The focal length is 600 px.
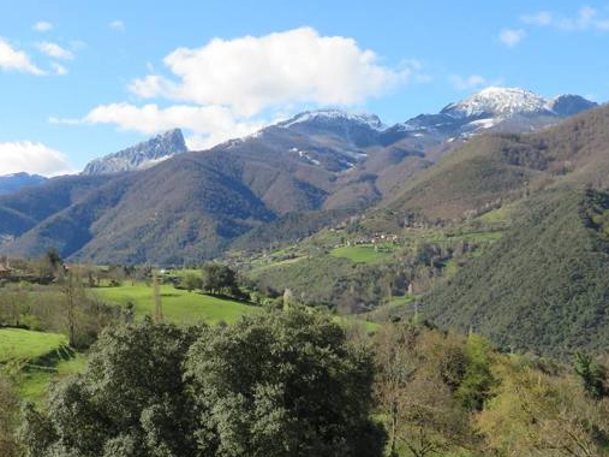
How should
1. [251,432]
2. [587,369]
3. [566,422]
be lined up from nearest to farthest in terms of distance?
[251,432], [566,422], [587,369]

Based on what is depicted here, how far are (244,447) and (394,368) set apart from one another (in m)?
28.9

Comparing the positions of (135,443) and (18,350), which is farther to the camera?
(18,350)

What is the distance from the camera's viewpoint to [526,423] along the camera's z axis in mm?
56077

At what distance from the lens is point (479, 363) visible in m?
77.6

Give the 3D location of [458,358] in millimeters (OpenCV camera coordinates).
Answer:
(19894, 16937, 78986)

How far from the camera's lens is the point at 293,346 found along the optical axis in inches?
1239

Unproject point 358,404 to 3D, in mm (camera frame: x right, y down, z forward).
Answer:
(2967, 9718, 33355)

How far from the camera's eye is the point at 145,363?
3104cm

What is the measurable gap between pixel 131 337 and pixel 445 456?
35.8 meters

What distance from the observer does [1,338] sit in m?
65.7

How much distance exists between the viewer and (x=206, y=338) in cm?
3174

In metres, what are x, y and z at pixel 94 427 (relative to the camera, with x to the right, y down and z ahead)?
(-10.71, 10.14, 30.27)

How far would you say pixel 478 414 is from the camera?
6611 centimetres

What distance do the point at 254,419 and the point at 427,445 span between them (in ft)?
94.5

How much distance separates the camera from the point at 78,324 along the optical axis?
239 feet

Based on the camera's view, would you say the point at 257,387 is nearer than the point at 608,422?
Yes

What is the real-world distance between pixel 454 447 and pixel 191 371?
121 feet

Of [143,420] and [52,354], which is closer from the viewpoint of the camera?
[143,420]

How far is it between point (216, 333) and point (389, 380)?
92.1ft

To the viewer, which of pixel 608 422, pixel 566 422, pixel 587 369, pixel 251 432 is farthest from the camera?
pixel 587 369

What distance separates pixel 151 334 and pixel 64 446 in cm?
687

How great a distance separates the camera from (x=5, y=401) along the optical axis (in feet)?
115
